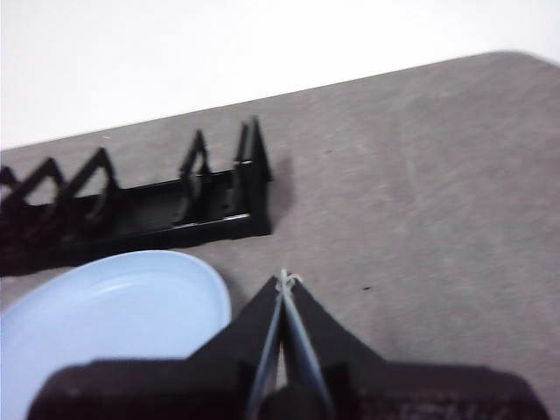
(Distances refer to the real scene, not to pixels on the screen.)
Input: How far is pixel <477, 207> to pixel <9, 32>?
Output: Best guess: 76.0 centimetres.
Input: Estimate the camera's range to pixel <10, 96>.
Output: Approximately 71.3 centimetres.
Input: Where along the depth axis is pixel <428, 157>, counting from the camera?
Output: Its depth is about 43.0 centimetres.
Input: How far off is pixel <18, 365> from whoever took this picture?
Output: It's roughly 29.0 centimetres from the lens.
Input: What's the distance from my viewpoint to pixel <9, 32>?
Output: Maybe 65.4 centimetres.
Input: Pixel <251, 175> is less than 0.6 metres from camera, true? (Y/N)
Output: Y
